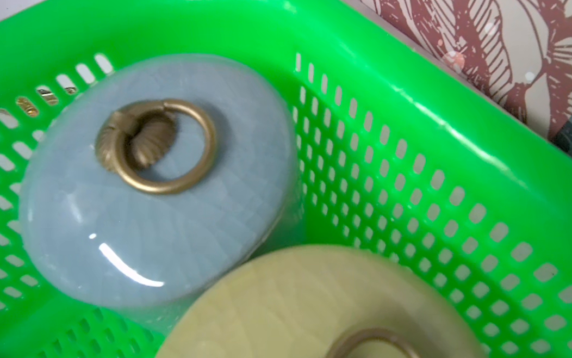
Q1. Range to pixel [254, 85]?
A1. 11.6 cm

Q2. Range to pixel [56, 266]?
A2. 9.8 cm

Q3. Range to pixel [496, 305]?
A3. 10.9 cm

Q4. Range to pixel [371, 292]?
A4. 7.3 cm

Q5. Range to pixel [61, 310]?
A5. 18.1 cm

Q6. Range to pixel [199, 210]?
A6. 9.2 cm

